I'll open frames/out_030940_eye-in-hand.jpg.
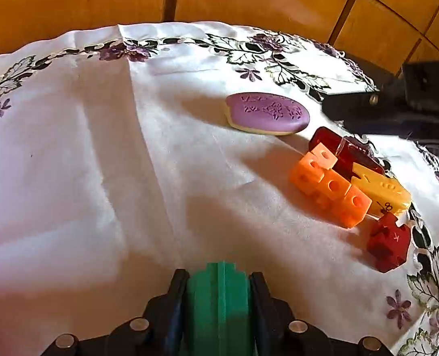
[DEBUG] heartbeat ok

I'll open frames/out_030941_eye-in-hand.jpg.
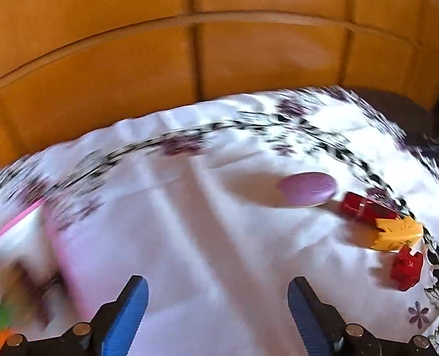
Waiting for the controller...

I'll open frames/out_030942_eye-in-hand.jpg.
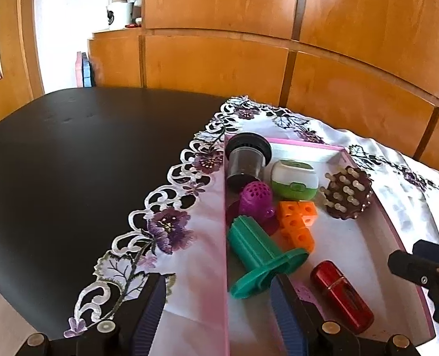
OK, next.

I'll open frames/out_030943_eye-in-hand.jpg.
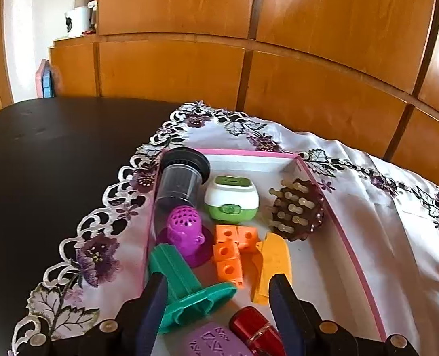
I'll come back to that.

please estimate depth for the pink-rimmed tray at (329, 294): 0.200 metres
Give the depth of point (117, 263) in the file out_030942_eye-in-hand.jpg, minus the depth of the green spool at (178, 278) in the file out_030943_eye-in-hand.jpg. 0.041 metres
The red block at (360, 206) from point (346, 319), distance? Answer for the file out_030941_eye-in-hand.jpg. 0.123 metres
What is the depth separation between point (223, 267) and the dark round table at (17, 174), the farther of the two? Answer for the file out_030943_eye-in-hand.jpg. 0.113 metres
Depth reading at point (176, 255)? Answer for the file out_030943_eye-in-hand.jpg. 0.185 metres
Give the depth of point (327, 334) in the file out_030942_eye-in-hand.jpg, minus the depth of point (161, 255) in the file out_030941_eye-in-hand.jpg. -0.155 metres
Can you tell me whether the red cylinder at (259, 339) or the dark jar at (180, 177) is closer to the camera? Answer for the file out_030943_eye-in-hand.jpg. the red cylinder
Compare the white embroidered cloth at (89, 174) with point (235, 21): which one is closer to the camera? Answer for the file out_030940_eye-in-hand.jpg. the white embroidered cloth at (89, 174)
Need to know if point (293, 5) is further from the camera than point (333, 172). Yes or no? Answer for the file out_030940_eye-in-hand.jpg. yes
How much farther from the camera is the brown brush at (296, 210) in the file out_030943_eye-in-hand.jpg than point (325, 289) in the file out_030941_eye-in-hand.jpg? 0.041 metres
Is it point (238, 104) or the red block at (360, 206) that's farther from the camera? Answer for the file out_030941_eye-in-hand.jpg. point (238, 104)
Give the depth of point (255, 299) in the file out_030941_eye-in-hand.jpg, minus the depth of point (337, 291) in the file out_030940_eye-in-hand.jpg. 0.057 metres
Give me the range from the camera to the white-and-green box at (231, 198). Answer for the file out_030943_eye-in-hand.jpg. 0.226 metres
